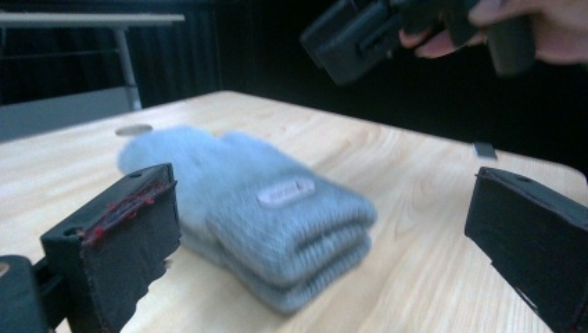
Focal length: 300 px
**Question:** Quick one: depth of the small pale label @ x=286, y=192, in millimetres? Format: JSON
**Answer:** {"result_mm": 175}

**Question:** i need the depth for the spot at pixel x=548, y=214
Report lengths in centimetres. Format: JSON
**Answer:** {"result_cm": 6.6}

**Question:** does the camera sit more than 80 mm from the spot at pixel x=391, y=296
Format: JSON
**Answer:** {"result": true}

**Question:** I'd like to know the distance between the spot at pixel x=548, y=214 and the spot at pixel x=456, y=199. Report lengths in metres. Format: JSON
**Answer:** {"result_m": 0.240}

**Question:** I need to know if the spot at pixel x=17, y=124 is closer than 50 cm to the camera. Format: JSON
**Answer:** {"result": false}

